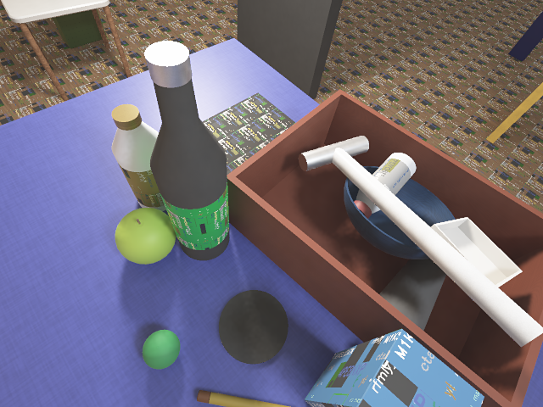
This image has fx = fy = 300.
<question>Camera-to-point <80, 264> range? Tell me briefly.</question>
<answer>Roughly 425 millimeters.</answer>
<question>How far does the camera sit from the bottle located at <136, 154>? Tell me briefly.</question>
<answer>Depth: 372 millimeters.</answer>
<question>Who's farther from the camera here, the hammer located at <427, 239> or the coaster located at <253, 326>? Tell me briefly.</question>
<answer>The coaster, I'd say.</answer>
